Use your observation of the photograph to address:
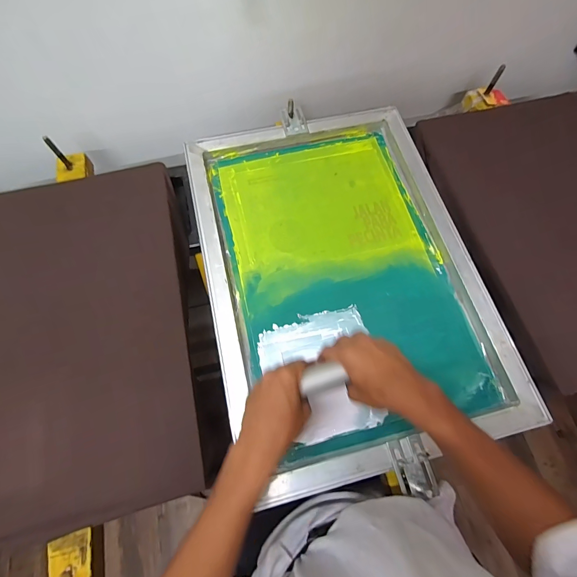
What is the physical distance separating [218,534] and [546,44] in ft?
4.053

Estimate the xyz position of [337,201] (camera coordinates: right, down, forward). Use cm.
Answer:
(9.8, -17.5, 64.1)

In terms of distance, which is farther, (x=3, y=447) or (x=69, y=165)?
(x=69, y=165)

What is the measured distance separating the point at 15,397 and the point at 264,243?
18.43 inches

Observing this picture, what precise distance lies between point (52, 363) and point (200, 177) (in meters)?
0.418

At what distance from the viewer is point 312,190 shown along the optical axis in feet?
2.132

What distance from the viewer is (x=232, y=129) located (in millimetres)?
807

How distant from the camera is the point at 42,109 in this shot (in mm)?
937

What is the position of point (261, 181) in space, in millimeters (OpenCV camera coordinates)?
(-55, -221, 655)

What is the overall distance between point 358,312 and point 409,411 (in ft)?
0.783

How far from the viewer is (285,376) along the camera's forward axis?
367 millimetres

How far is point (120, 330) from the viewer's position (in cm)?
56.9

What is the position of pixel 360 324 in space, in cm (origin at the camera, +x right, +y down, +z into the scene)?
(12.6, 6.2, 55.2)

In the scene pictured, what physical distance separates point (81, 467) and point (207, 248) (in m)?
0.392

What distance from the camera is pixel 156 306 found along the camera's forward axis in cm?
62.9

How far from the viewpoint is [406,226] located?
62.5 centimetres

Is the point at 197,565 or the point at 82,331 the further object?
the point at 82,331

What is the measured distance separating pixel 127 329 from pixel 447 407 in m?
0.524

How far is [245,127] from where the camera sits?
31.77 inches

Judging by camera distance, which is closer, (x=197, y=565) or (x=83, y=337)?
(x=197, y=565)

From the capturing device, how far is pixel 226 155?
67.3cm

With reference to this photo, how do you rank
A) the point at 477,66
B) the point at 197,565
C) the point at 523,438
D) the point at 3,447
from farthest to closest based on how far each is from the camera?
the point at 523,438 → the point at 477,66 → the point at 3,447 → the point at 197,565

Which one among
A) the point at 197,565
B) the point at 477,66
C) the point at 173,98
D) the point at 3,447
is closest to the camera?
the point at 197,565
